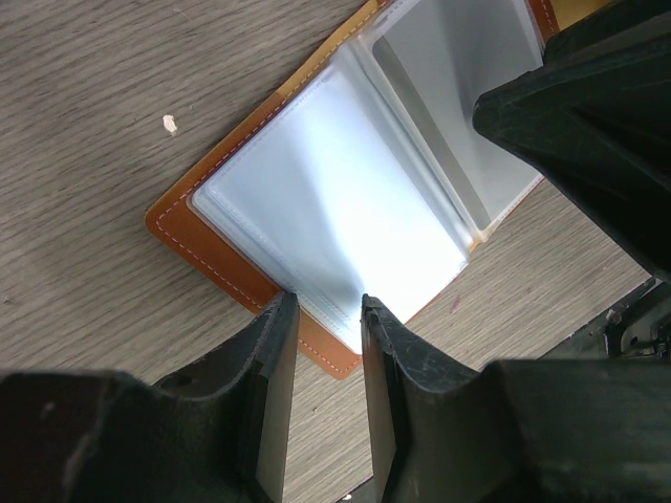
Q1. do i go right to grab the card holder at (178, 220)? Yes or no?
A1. no

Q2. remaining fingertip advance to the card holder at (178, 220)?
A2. about 0.8 centimetres

